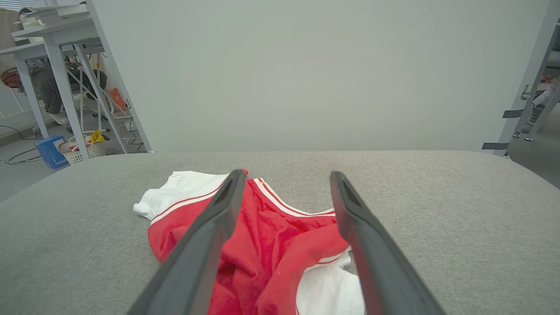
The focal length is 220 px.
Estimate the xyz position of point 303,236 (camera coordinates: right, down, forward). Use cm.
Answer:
(2.4, 7.9, 21.3)

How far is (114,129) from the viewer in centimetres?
137.8

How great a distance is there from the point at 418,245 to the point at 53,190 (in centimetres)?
65.3

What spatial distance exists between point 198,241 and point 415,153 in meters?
0.476

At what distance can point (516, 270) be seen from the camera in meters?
0.201

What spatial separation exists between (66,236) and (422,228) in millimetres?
488

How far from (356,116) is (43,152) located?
1968 mm

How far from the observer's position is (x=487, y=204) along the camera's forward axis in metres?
0.283

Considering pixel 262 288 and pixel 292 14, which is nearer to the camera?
pixel 262 288

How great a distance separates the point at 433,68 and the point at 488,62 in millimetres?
122

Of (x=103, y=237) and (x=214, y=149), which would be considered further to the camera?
(x=214, y=149)

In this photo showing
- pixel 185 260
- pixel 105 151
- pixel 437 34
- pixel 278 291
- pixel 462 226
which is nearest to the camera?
pixel 185 260

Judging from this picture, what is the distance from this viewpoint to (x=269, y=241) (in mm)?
234

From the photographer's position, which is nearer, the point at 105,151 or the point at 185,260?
the point at 185,260

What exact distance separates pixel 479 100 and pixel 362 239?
0.689 metres

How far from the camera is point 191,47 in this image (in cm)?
63.2

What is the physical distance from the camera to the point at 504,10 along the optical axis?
432 mm

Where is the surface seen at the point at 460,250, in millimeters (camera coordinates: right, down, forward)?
(196, 102, 225)

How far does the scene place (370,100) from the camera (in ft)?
1.943

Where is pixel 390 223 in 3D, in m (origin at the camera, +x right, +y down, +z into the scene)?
(0.139, 0.084, 0.267)

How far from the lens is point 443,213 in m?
0.275

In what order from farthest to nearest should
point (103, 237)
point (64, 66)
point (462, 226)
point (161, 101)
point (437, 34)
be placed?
1. point (64, 66)
2. point (161, 101)
3. point (437, 34)
4. point (103, 237)
5. point (462, 226)

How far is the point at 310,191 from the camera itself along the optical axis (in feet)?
1.109
